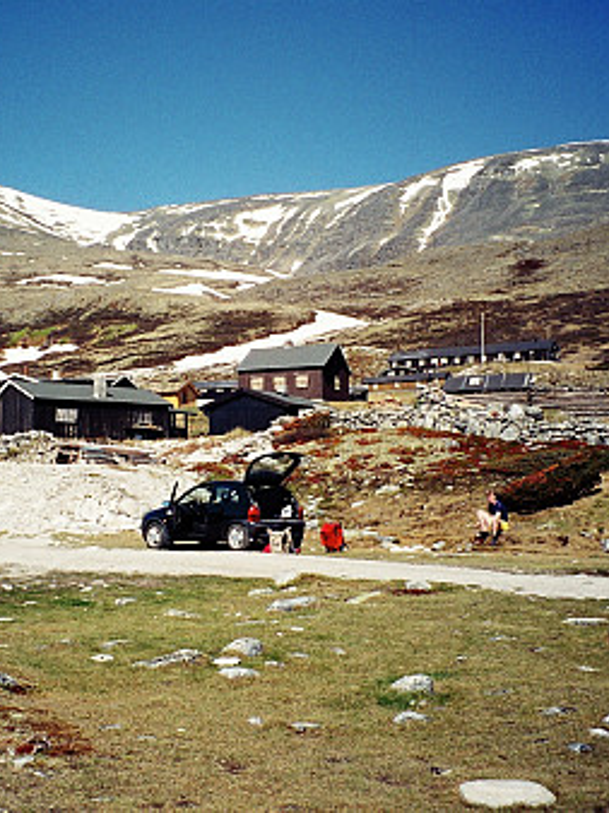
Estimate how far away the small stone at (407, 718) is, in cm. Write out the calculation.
Endpoints: (392, 719), (426, 716)
True size ≈ 34.8 cm
Size in pixels = √((426 - 392)² + (719 - 716)²) = 34 px
Focal length ≈ 800 px
Depth = focal length · true size / size in pixels = 800 · 34.8 / 34 = 818.8 cm
